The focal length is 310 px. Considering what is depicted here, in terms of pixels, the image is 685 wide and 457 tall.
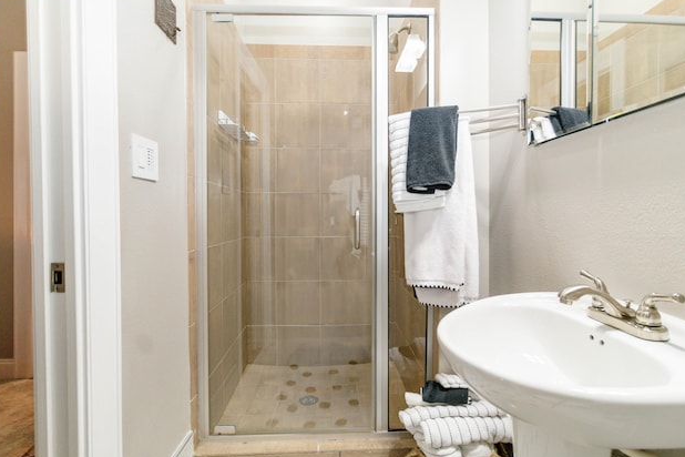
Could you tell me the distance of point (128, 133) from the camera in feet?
2.86

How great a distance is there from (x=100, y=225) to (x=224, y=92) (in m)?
0.90

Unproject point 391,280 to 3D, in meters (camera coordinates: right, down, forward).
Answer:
(0.22, 0.23, 1.37)

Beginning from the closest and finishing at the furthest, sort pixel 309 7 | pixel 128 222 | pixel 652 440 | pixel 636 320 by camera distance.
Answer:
pixel 652 440
pixel 636 320
pixel 128 222
pixel 309 7

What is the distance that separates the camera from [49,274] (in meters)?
0.74

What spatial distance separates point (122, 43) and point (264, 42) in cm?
73

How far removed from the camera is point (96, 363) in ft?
2.54

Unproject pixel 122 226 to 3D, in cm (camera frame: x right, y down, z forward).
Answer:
(-60, 0, 85)

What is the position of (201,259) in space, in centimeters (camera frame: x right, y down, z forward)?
(-60, 13, 132)

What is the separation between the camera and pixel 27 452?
1.18m

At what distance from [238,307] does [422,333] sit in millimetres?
884

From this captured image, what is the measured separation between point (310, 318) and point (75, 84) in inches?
49.2

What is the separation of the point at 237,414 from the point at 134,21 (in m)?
1.50

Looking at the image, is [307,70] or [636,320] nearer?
[636,320]

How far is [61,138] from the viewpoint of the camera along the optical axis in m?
0.75

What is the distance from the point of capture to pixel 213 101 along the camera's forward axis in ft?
4.52

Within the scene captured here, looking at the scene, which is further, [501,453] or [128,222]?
[501,453]

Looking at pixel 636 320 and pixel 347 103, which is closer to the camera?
pixel 636 320

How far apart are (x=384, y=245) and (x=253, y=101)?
3.04ft

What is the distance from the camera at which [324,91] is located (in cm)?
148

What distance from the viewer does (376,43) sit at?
135cm

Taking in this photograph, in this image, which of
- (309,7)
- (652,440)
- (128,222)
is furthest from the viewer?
(309,7)

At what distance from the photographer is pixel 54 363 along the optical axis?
2.48ft
